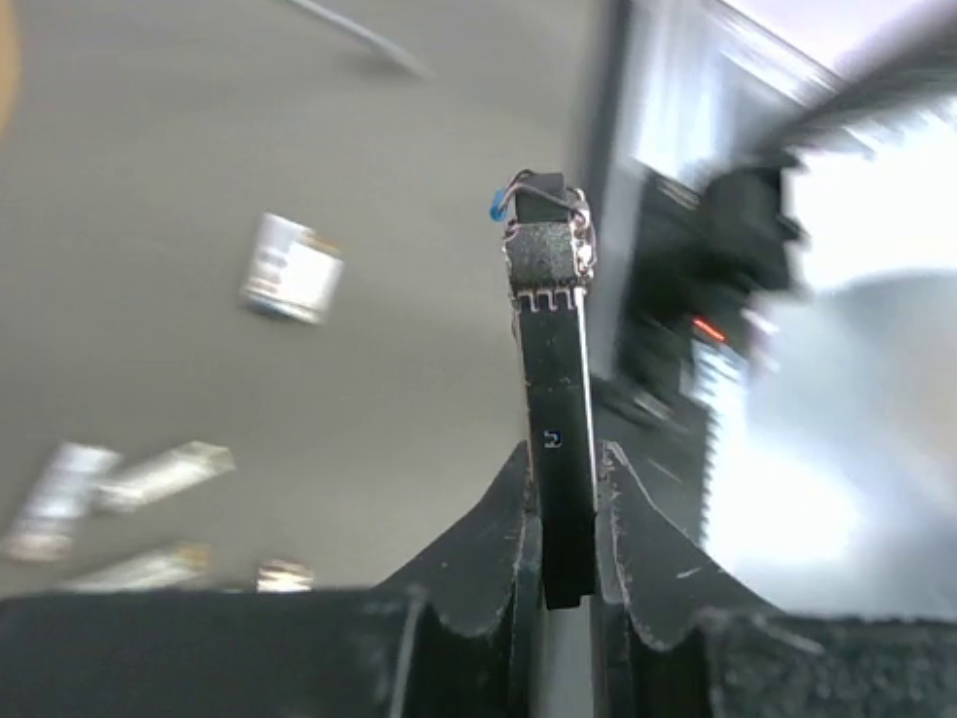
Question: Looking at the silver bar at <41, 536>, how wide is it? Reply in plain English.
Answer: The breadth of the silver bar at <41, 536> is about 2.5 centimetres.

Question: Estimate the camera's range to the silver bar at <41, 536>. Reply in plain English.
Answer: In this image, the depth of the silver bar at <41, 536> is roughly 34.5 centimetres.

